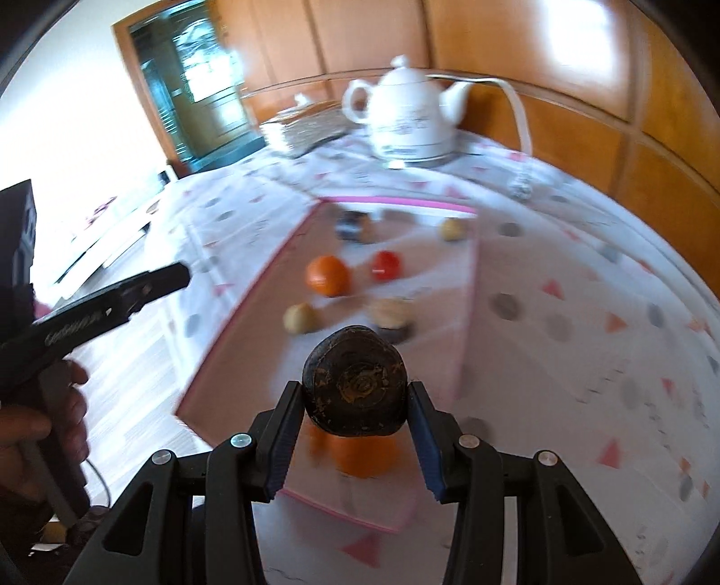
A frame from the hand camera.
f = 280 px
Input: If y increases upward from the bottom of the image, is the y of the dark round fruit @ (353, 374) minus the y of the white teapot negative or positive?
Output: negative
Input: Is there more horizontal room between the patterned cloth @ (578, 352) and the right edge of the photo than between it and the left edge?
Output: no
